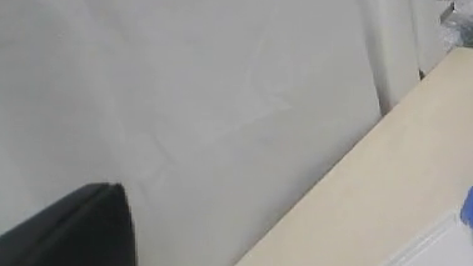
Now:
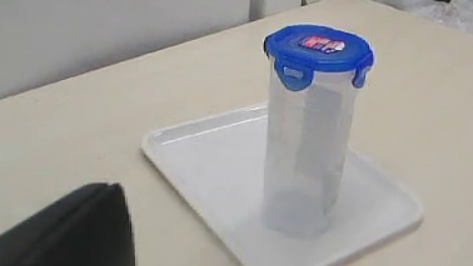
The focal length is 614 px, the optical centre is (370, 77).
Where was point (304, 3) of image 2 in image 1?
[422, 76]
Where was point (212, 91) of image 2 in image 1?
[385, 212]
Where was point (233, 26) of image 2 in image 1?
[372, 127]
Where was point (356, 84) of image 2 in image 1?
out of view
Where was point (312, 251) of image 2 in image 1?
out of view
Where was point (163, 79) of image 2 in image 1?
[338, 210]
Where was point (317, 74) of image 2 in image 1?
out of view
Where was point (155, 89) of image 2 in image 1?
[337, 225]
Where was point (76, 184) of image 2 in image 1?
out of view
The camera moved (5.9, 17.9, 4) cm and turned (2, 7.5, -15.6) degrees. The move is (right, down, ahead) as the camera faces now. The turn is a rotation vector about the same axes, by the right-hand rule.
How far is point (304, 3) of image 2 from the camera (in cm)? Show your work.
Same point in image 1: (422, 76)
Lens distortion: small
Corrected for the turn = (422, 76) rotated by (-2, -7.5, 15.6) degrees = (338, 100)
Shift in y = 100 - 3 = 97 px
Pixels from centre = 100 - 77 = 23 px
Depth = (focal length × move down - pixels from centre × move ahead) / shift = (614 × 17.9 - 23 × 4) / 97 = (10990.6 - 92) / 97 = 10898.6 / 97 = 112.4 cm
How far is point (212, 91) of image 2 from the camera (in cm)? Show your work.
Same point in image 1: (385, 212)
Lens distortion: small
Corrected for the turn = (385, 212) rotated by (-2, -7.5, 15.6) degrees = (265, 224)
Shift in y = 224 - 91 = 133 px
Pixels from centre = 224 - 77 = 147 px
Depth = (focal length × move down - pixels from centre × move ahead) / shift = (614 × 17.9 - 147 × 4) / 133 = (10990.6 - 588) / 133 = 10402.6 / 133 = 78.2 cm
